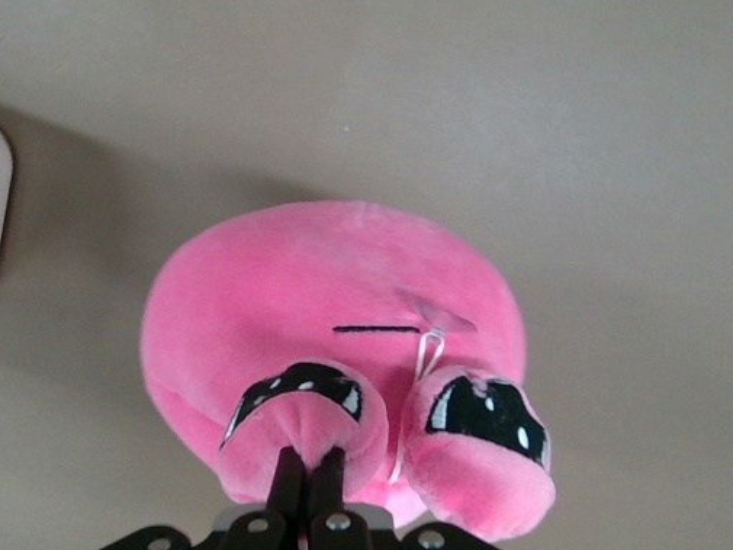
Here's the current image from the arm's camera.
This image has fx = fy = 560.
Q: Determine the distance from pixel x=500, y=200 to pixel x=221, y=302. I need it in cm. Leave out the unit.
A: 31.9
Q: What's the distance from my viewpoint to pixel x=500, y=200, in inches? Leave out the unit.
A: 20.5
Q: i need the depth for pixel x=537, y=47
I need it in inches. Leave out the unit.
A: 19.3
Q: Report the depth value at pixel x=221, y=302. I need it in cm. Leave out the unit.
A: 28.4
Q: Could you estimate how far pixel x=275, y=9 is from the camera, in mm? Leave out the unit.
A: 493
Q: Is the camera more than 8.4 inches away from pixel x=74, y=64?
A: Yes
